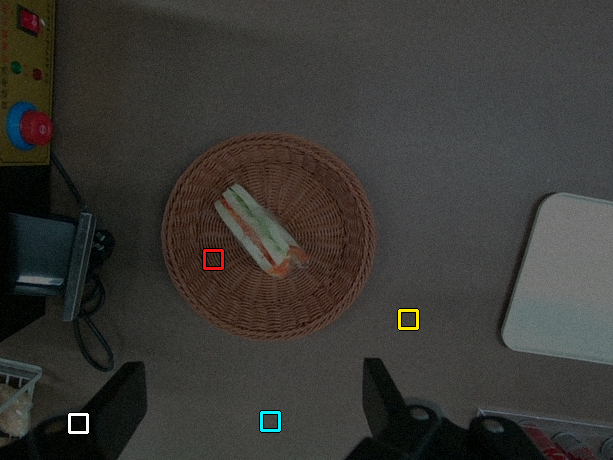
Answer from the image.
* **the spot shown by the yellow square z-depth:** 60.2 cm
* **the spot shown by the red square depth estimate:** 55.3 cm
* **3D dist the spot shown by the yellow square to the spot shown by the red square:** 32.4 cm
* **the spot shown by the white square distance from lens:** 10.2 cm
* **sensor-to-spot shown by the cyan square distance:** 63.0 cm
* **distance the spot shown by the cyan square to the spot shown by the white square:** 59.1 cm
